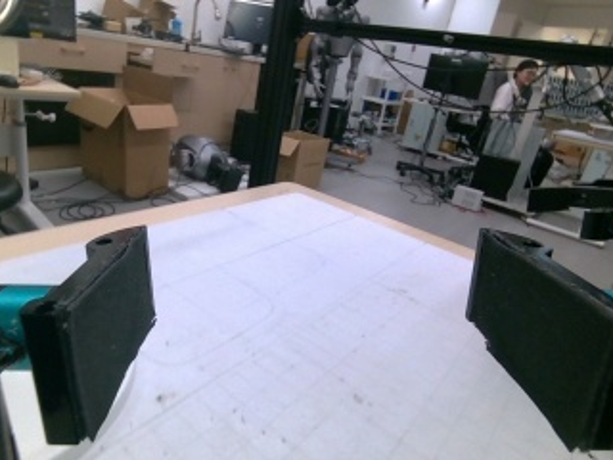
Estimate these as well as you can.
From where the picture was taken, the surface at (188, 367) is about 31.4 centimeters away.
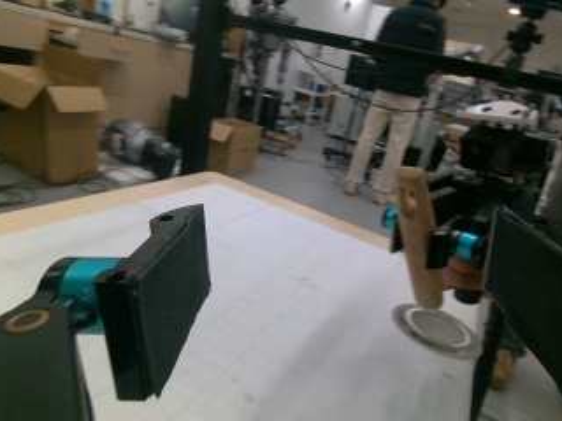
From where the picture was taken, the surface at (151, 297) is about 7.2 centimeters away.
